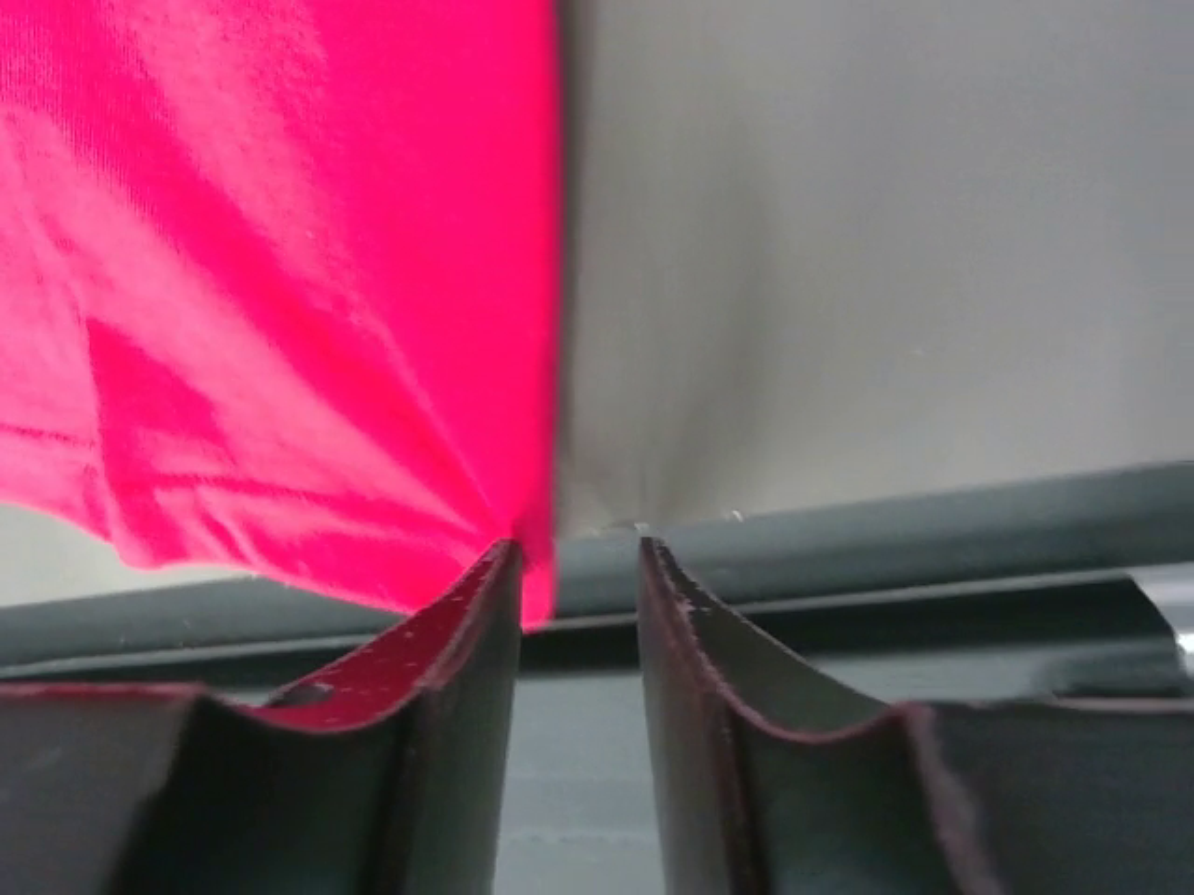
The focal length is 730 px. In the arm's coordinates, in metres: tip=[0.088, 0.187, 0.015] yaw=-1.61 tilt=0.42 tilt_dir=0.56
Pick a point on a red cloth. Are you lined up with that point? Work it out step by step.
Red cloth: at (280, 206)
Where the gripper would land: (586, 534)
Gap right in the picture: about -0.053 m
Gap up in the picture: about 0.066 m
Picture right, in the arm's axes = (cos(yaw), sin(yaw)) = (cos(-1.61), sin(-1.61)) = (-0.039, -0.999)
Picture up, in the arm's axes = (-sin(yaw), cos(yaw)) = (0.999, -0.039)
Move = gap right * picture right + gap up * picture up = -0.053 * (-0.039, -0.999) + 0.066 * (0.999, -0.039) = (0.068, 0.050) m
Target = tip + move = (0.088, 0.187) + (0.068, 0.050) = (0.156, 0.237) m
Length of the move = sqrt(0.068^2 + 0.050^2) = 0.084 m
Lined up (within 0.02 m)? 0.084 >= 0.02, so no
